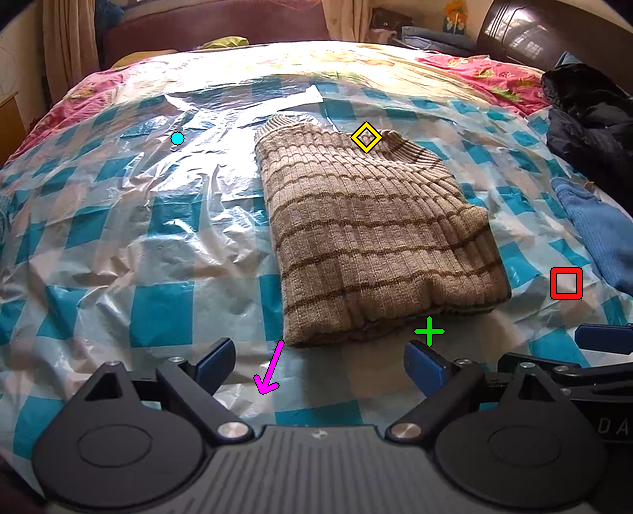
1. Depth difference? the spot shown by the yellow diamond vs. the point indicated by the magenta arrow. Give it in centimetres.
13.3 centimetres
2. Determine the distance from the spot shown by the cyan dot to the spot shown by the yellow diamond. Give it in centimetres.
26.9 centimetres
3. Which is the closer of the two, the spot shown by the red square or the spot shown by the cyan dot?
the spot shown by the red square
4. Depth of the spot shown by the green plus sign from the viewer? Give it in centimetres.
21.0 centimetres
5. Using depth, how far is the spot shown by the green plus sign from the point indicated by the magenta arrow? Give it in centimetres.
12.9 centimetres
